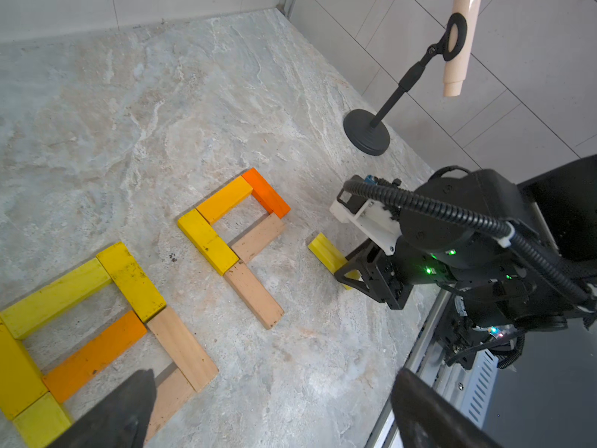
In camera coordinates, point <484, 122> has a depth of 59 centimeters.
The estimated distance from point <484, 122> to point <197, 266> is 65 centimeters.
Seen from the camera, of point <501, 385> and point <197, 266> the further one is point <501, 385>.
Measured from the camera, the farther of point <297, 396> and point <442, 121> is point <442, 121>.
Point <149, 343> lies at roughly 25 centimeters from the camera.
